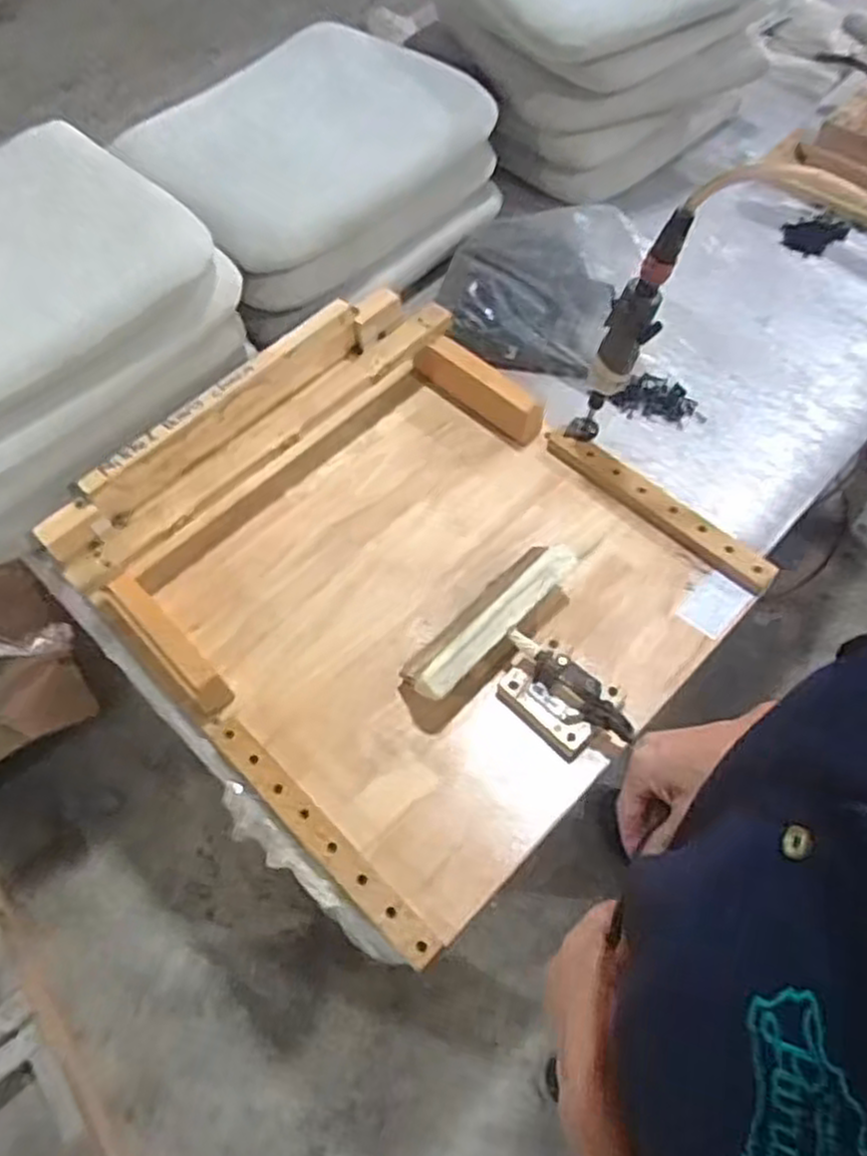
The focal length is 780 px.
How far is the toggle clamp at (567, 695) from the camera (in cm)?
76.8
